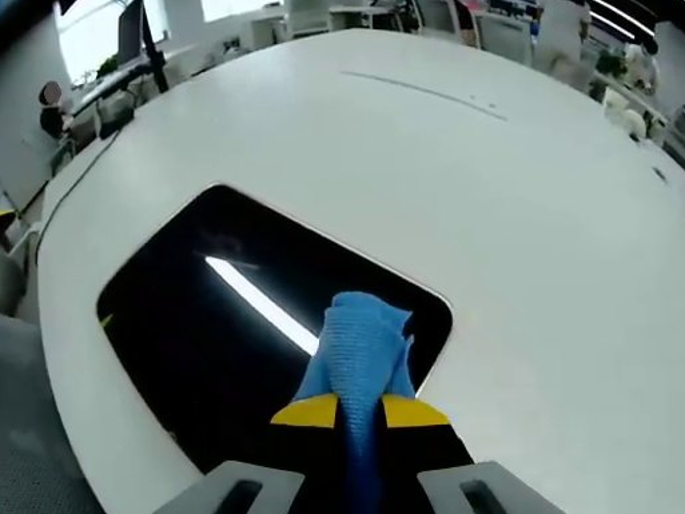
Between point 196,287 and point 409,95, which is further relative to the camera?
point 409,95

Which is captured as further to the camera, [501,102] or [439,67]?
[439,67]

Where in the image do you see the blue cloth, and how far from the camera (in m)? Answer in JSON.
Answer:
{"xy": [359, 338], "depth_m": 0.108}

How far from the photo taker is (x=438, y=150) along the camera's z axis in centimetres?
25.0

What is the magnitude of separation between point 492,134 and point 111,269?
41.7 centimetres

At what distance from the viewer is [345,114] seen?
0.304m

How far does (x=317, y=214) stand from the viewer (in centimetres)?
20.2

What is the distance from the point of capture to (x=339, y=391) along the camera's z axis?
0.096 meters

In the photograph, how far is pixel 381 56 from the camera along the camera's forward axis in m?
0.503

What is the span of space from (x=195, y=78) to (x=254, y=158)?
584 mm

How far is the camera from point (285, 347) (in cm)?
13.9

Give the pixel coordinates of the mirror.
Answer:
(216, 325)

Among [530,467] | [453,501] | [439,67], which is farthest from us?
[439,67]

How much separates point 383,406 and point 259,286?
10.4 cm

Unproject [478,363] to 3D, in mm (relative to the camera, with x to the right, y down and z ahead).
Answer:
(73, 56, 131)

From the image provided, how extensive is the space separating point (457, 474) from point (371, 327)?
68 mm

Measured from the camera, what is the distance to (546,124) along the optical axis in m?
0.312

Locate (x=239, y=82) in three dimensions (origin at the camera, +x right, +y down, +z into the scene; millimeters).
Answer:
(-201, -344, 449)

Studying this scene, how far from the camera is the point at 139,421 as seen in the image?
0.377ft
